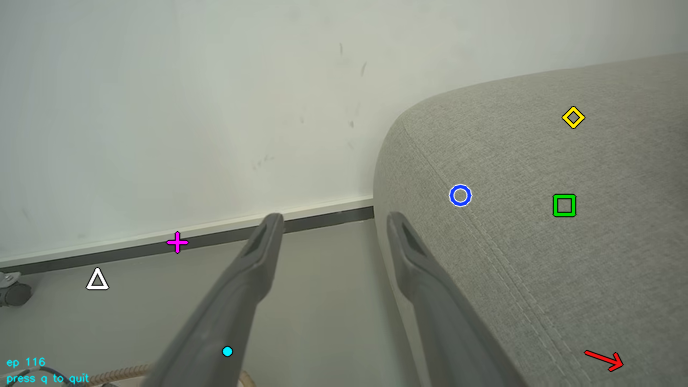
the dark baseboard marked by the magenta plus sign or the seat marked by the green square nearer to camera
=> The seat
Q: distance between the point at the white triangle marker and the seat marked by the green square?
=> Approx. 90.5cm
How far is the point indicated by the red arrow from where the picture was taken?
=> Approx. 9.9cm
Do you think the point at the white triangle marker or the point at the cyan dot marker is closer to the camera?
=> The point at the cyan dot marker
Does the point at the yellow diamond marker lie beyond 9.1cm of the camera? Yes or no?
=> Yes
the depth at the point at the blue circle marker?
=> Approx. 20.2cm
